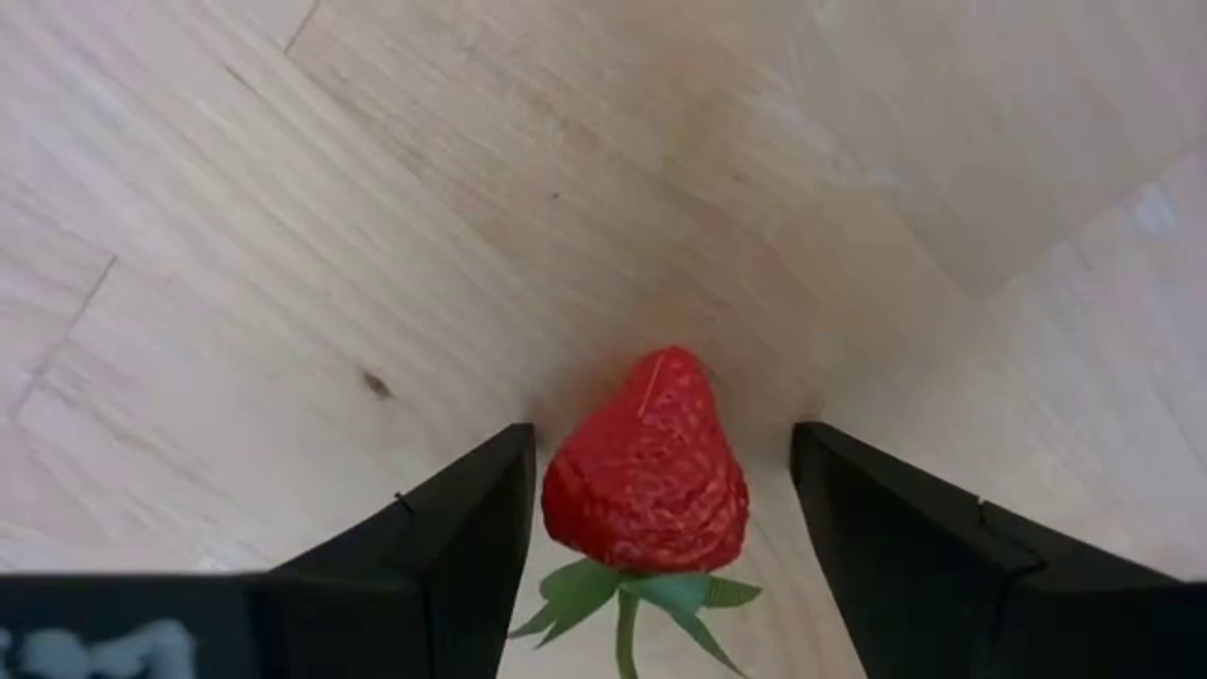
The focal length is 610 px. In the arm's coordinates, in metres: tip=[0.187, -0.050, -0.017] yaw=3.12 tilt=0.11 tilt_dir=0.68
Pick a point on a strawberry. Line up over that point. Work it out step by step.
Strawberry: at (647, 468)
Where the gripper would land: (665, 446)
Gap right in the image ≈ -0.003 m
Gap up in the image ≈ 0.012 m, after correcting for the viewing angle (in raw pixels, the point is below the landing spot)
Image right, in the arm's axes = (cos(yaw), sin(yaw)) = (cos(3.12), sin(3.12)) = (-1.000, 0.022)
Image up, in the arm's axes = (-sin(yaw), cos(yaw)) = (-0.022, -1.000)
Move = gap right × image right + gap up × image up = -0.003 × (-1.000, 0.022) + 0.012 × (-0.022, -1.000) = (0.003, -0.012) m
New position = tip + move = (0.187, -0.050) + (0.003, -0.012) = (0.190, -0.062) m
Length of the move = √(0.003² + (-0.012)²) = 0.012 m
Lined up to begin with (within 0.02 m)? 0.012 < 0.02, so yes
